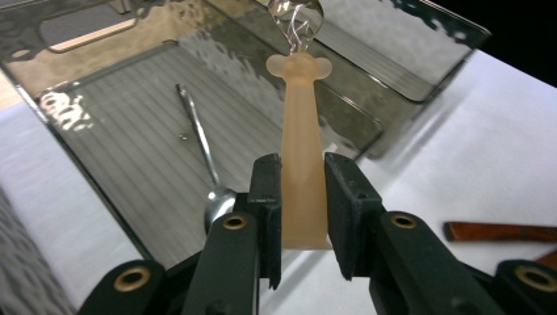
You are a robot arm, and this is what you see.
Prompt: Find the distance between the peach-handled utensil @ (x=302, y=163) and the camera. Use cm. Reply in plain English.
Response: I'd say 8.9cm.

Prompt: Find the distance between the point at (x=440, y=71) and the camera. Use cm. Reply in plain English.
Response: I'd say 31.8cm.

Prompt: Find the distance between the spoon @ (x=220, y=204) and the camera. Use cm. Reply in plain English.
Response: I'd say 21.4cm.

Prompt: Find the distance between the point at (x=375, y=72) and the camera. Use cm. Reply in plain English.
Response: I'd say 33.5cm.

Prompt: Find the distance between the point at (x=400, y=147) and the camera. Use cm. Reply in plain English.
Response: I'd say 27.7cm.

